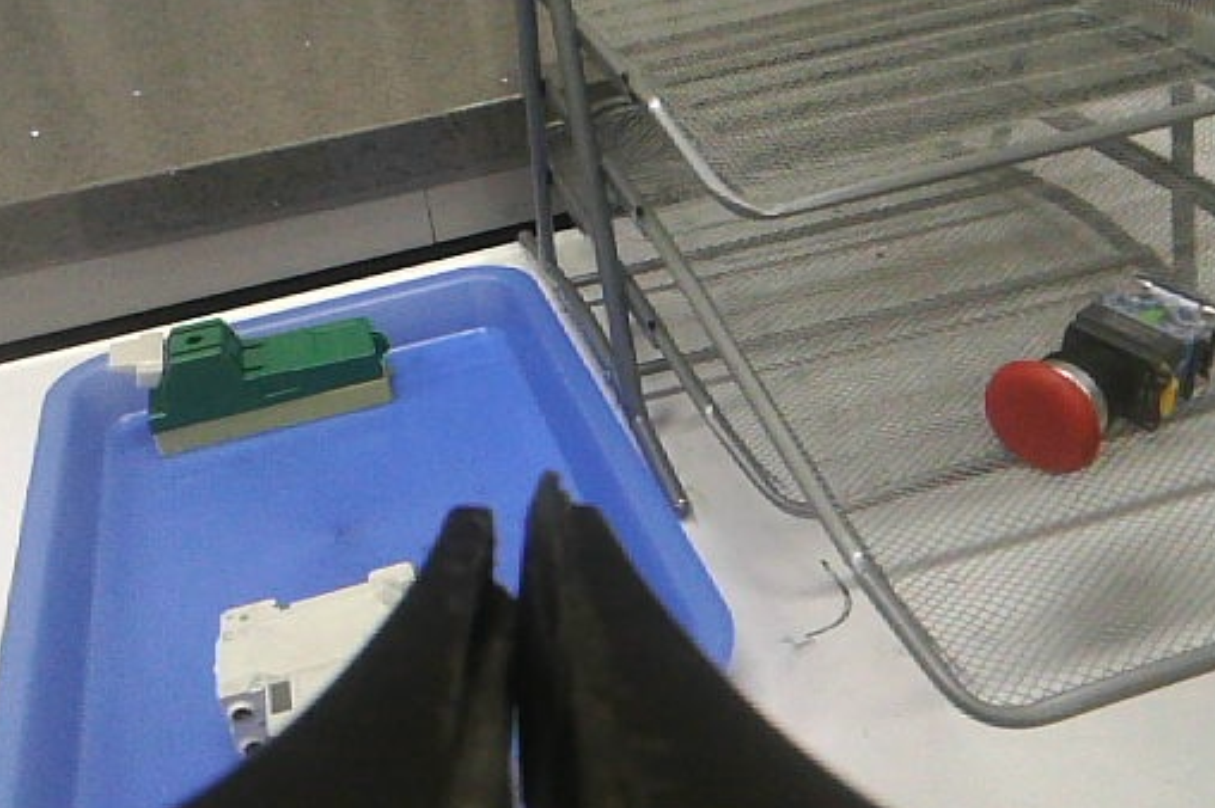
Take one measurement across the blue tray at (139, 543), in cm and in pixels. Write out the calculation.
True size ≈ 26.0 cm
Opposite edges: (0, 648), (631, 437)
Size in pixels = √((631 − 0)² + (648 − 437)²) = 665 px
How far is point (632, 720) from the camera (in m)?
0.077
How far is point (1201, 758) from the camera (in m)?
0.371
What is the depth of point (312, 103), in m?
0.726
